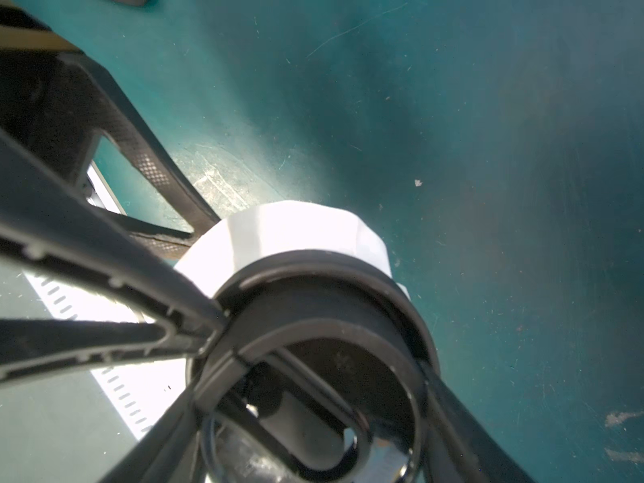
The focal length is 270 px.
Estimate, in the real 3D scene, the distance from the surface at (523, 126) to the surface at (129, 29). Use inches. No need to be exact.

Somewhere around 14 inches.

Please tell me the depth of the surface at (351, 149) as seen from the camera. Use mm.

Estimated at 245 millimetres.

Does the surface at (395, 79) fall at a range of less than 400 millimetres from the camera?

yes

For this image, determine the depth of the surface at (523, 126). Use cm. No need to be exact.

It's about 24 centimetres away.

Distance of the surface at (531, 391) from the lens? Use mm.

It's 291 millimetres away.

